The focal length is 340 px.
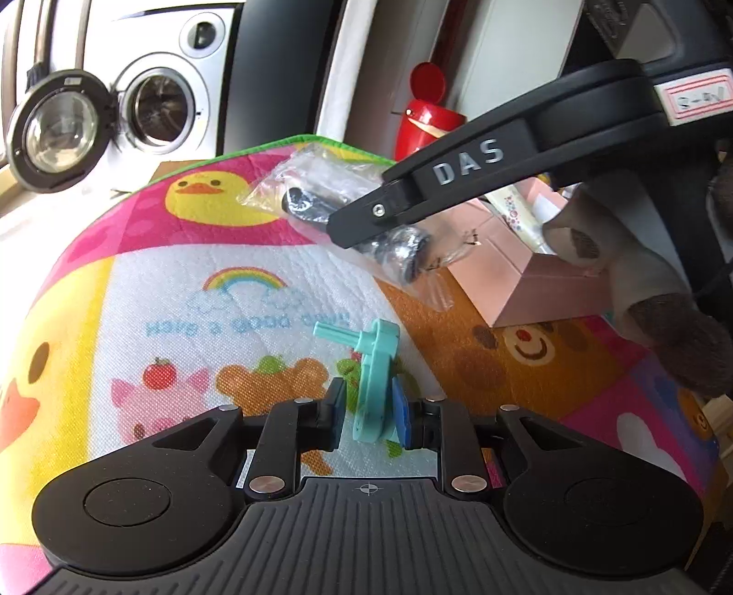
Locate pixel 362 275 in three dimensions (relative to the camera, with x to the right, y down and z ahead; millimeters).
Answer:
(-4, -20, 259)

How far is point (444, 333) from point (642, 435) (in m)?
0.193

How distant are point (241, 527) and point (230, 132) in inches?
53.08

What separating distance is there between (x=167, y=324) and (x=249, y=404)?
2.78 inches

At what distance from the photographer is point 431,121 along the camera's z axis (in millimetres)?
1116

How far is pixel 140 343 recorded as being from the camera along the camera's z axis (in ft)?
0.520

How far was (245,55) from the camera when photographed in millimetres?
906

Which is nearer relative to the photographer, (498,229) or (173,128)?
(498,229)

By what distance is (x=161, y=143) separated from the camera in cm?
112.7

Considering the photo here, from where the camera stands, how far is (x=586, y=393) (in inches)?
8.58

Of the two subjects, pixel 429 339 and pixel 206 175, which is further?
pixel 206 175

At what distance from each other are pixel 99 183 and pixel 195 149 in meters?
0.572

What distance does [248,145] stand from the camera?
1.145 meters

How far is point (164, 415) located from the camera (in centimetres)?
13.5

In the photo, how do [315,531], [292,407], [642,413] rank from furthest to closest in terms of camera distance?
[642,413] > [292,407] > [315,531]

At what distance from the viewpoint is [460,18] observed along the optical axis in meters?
1.256

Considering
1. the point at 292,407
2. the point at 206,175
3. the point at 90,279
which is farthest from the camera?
the point at 206,175

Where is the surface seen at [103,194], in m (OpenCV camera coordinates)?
(-1.225, -0.500, 1.184)

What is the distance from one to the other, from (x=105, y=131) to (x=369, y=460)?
1541mm

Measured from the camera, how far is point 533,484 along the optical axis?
0.180 ft

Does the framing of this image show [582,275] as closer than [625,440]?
No

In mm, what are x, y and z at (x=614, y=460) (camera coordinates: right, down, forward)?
(56, 36, 56)

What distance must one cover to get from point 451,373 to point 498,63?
5.550 feet
